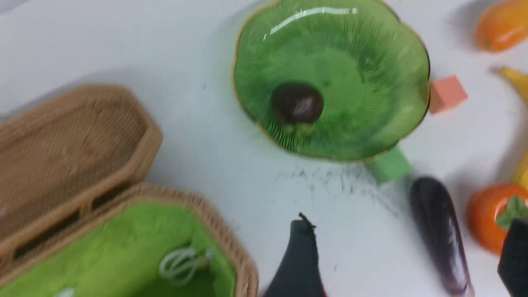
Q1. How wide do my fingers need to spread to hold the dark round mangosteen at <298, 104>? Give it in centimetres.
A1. I'd estimate 6.0 centimetres.

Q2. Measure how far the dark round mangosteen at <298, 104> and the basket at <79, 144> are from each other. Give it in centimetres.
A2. About 24.7 centimetres, straight-line.

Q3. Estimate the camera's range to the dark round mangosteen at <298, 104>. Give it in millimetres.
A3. The camera is 425 millimetres from the dark round mangosteen at <298, 104>.

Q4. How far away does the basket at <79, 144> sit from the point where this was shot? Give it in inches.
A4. 16.3 inches or so.

